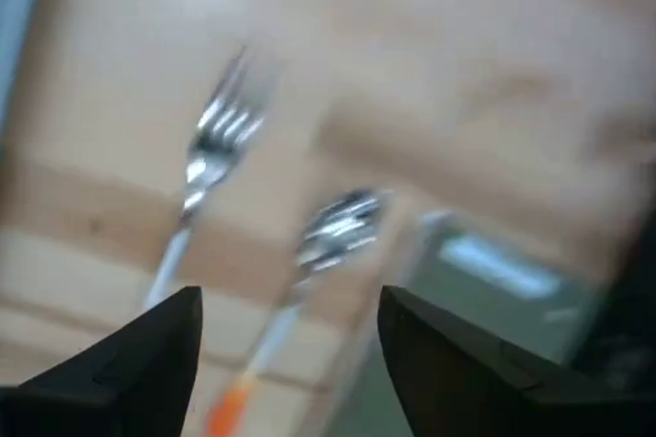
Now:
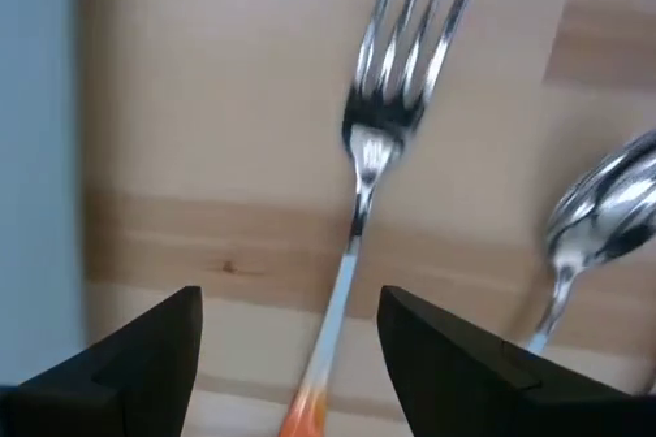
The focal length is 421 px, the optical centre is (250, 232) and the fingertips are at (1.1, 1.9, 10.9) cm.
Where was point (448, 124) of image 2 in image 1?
[255, 163]
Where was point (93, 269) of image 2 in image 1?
out of view
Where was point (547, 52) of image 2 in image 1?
[315, 135]
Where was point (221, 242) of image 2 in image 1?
[91, 210]
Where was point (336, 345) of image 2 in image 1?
[159, 298]
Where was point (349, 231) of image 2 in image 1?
[180, 218]
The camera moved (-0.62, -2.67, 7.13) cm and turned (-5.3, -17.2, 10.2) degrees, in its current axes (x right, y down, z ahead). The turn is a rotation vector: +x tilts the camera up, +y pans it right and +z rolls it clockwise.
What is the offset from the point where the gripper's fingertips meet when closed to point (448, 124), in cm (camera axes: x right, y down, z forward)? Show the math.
In image 1: (255, 163)
Lens distortion: small
With the camera's turn undone = (255, 163) rotated by (5.3, 17.2, -10.2) degrees = (369, 106)
Disparity in x = 369 - 448 = -79 px
Pixels from centre = 369 - 250 = 119 px
Depth = (focal length × move right - pixels from centre × move ahead) / disparity = (421 × (-0.62) - 119 × 7.13) / (-79) = (-261.02 - 848.47) / (-79) = -1109.49 / (-79) = 14.0 cm
Right of the camera = (x - centre x) × depth / focal length = (448 - 250) × 14.0 / 421 = 6.6 cm
Down from the camera = (y - centre y) × depth / focal length = (124 - 232) × 14.0 / 421 = -3.6 cm
Offset = (right, down, depth) - fingertips = (6.6, -3.6, 14.0) - (1.1, 1.9, 10.9) = (5.5, -5.5, 3.1) cm
Is that point where the fingertips would close? no
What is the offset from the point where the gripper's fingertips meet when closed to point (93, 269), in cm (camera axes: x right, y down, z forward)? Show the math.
In image 1: out of view, so can't triangulate
Estimated depth ≈ 15.7 cm
Right of the camera = (x - centre x) × depth / focal length = (93 - 250) × 15.7 / 421 = -5.9 cm
Down from the camera = (y - centre y) × depth / focal length = (269 - 232) × 15.7 / 421 = 1.4 cm
Offset = (right, down, depth) - fingertips = (-5.9, 1.4, 15.7) - (1.1, 1.9, 10.9) = (-7.0, -0.5, 4.8) cm
Is that point where the fingertips would close? no
